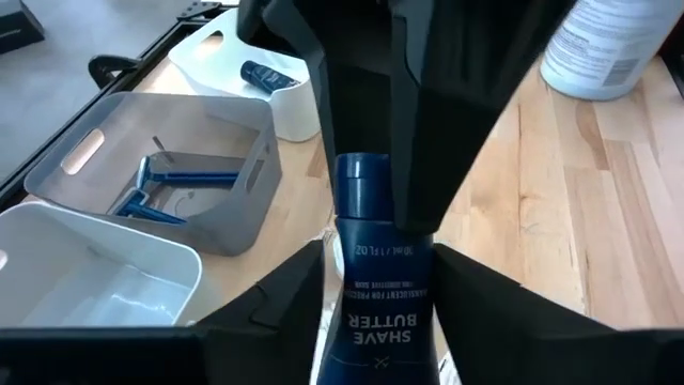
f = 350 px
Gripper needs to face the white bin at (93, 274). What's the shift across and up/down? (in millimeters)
left 248 millimeters; down 124 millimeters

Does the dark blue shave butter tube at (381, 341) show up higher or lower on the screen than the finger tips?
lower

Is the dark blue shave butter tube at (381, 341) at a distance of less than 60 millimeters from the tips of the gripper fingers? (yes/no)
yes

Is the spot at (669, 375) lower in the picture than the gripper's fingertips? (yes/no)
yes

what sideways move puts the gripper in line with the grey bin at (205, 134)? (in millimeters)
left 176 millimeters

